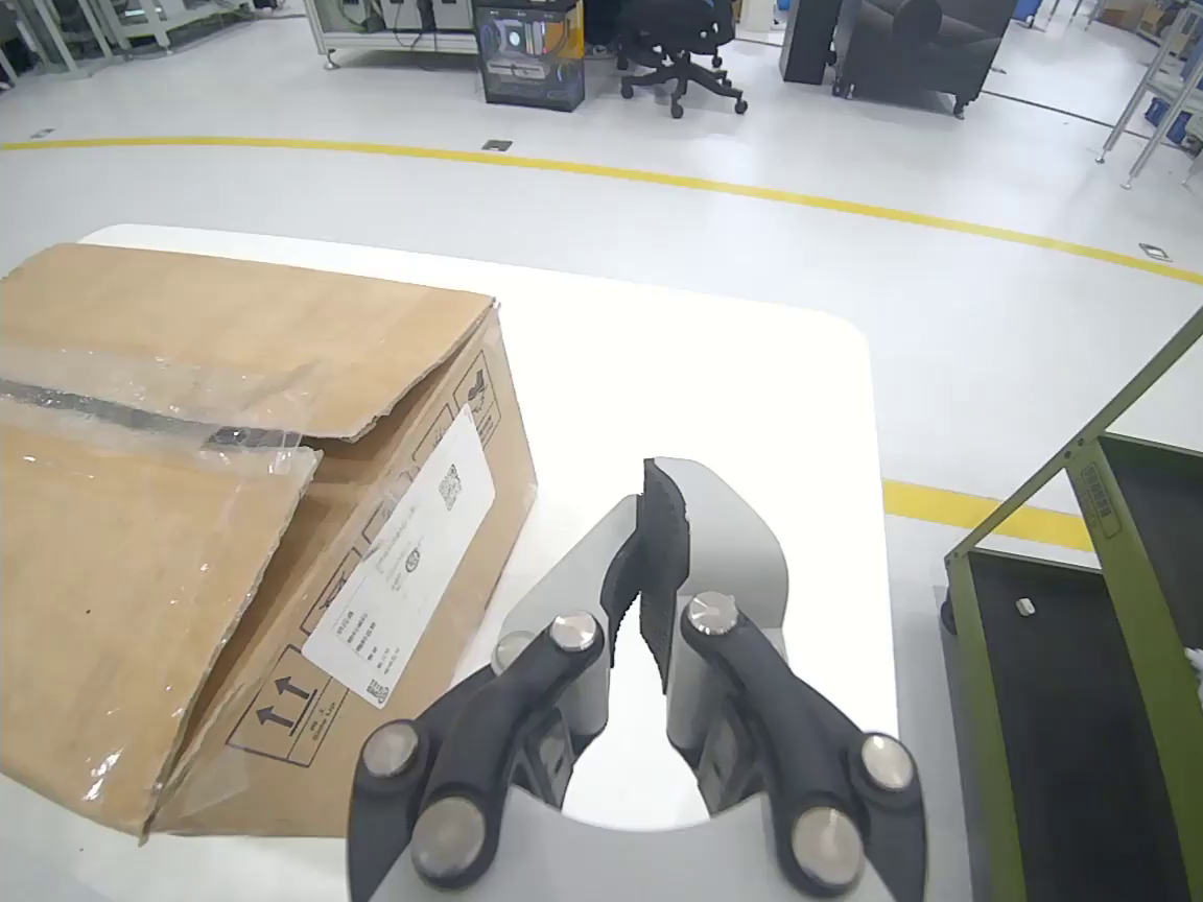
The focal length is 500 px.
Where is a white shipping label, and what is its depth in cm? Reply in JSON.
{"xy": [373, 622], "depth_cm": 21.7}
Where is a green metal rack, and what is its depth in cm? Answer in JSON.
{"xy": [1121, 826], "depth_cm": 67.4}
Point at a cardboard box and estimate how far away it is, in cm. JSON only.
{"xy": [215, 435], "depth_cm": 18.4}
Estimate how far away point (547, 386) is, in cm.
44.8
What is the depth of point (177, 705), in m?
0.144
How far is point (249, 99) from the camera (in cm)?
242.3
